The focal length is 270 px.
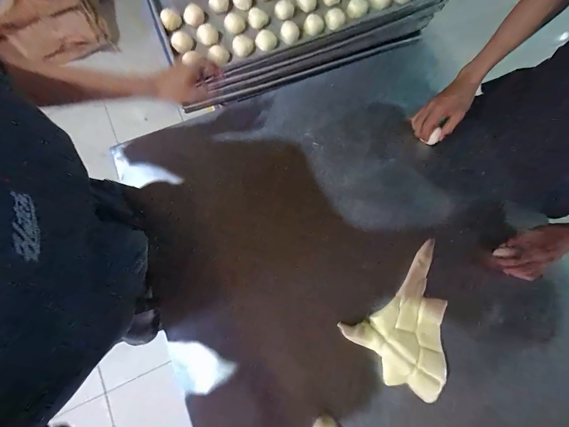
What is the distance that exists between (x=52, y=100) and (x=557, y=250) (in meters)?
0.911

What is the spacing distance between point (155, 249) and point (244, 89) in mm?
440

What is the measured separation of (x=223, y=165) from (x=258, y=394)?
1.650 feet

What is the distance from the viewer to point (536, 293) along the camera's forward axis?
0.596 m

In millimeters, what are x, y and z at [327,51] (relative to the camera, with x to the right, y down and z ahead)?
(111, -421, 690)

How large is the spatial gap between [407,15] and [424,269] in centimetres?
64.8

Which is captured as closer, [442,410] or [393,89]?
[442,410]

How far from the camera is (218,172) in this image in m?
0.646

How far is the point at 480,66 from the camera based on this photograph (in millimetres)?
604

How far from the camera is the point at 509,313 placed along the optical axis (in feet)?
1.987

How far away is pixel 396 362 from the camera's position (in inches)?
20.32

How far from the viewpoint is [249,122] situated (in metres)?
0.679

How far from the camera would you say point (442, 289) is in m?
0.636

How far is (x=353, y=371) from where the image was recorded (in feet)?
1.668

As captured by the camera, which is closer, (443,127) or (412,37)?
(443,127)

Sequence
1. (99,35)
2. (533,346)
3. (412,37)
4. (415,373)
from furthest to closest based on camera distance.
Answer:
1. (99,35)
2. (412,37)
3. (533,346)
4. (415,373)

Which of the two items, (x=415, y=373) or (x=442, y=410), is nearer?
(x=415, y=373)

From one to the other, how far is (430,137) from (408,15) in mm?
330

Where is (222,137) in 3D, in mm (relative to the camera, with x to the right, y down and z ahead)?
(-157, -193, 671)

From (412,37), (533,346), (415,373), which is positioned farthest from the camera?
(412,37)

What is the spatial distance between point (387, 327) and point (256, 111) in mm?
586

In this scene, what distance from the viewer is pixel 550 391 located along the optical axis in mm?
547

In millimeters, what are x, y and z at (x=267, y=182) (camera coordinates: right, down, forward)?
(-42, -76, 647)
